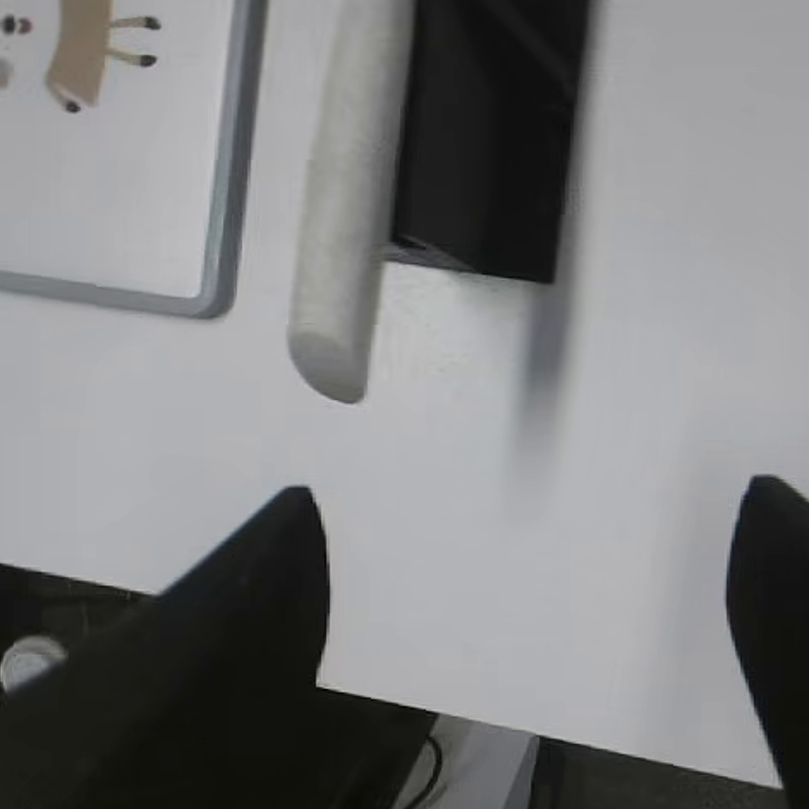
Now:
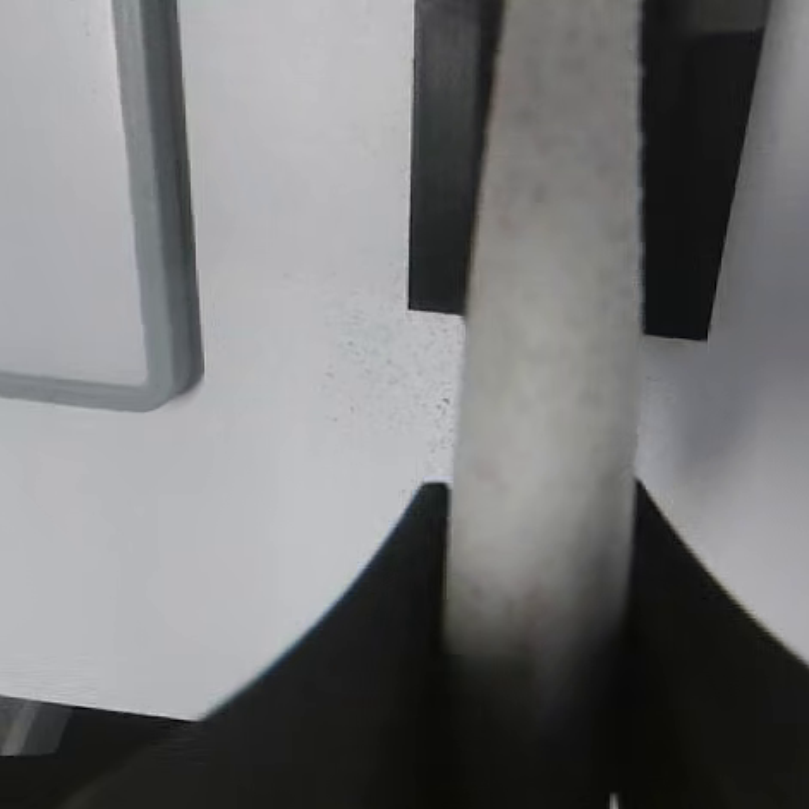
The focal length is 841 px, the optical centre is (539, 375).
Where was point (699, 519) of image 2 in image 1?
[552, 419]
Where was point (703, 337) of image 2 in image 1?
[550, 281]
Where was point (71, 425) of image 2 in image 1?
[139, 336]
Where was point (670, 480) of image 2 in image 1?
[532, 387]
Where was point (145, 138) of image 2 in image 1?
[229, 147]
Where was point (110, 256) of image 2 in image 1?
[193, 216]
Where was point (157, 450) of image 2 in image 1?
[190, 357]
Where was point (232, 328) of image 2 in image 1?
[256, 270]
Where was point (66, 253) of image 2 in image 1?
[167, 214]
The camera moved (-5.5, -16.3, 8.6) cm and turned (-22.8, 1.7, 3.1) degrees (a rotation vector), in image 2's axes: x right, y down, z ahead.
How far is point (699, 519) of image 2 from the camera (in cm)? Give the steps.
In image 1: (552, 419)
Lens distortion: small
With the camera's turn undone = (552, 419) rotated by (22.8, -1.7, -3.1) degrees = (520, 72)
Disparity in y = 72 - 519 = -447 px
Pixels from centre = 72 - 375 = -303 px
Depth = (focal length * move down - pixels from centre * move ahead) / disparity = (841 * (-16.3) - (-303) * 8.6) / (-447) = (-13708.3 - (-2605.8)) / (-447) = -11102.5 / (-447) = 24.8 cm
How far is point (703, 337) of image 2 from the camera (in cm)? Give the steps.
In image 1: (550, 281)
Lens distortion: small
With the camera's turn undone = (550, 281) rotated by (22.8, -1.7, -3.1) degrees = (509, -94)
Disparity in y = -94 - 337 = -431 px
Pixels from centre = -94 - 375 = -469 px
Depth = (focal length * move down - pixels from centre * move ahead) / disparity = (841 * (-16.3) - (-469) * 8.6) / (-431) = (-13708.3 - (-4033.4)) / (-431) = -9674.9 / (-431) = 22.4 cm
